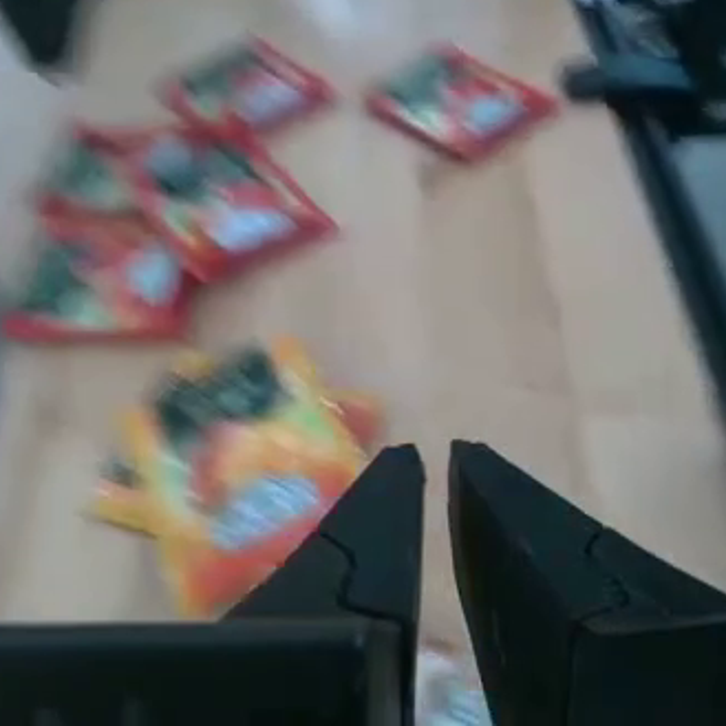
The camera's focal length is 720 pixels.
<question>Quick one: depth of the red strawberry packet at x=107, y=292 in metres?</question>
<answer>Around 0.280 meters</answer>
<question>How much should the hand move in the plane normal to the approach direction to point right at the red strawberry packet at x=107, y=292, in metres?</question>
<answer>0.111 meters to the left; 0.024 meters down</answer>
